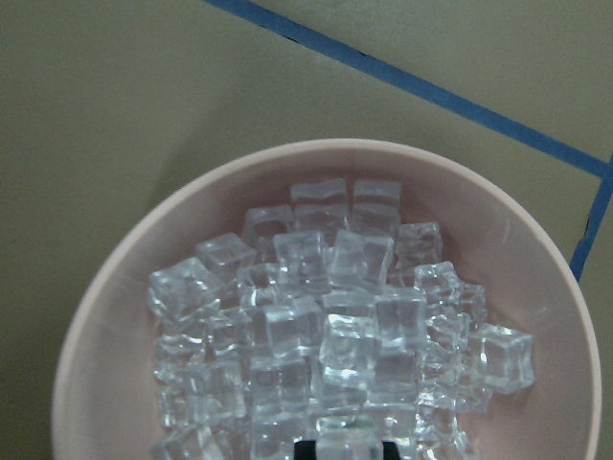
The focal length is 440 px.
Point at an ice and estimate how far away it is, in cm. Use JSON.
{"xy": [360, 263], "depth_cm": 19.1}
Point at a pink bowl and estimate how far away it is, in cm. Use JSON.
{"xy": [105, 412], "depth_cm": 17.5}
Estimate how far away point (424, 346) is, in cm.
20.3
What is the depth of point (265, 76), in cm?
24.4
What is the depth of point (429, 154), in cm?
16.0
